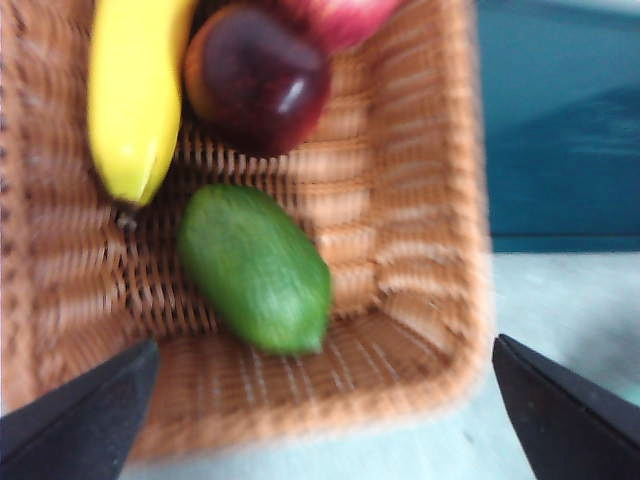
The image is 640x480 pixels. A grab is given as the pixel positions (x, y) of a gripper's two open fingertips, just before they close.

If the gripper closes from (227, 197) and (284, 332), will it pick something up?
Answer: No

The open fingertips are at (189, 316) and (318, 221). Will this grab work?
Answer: Yes

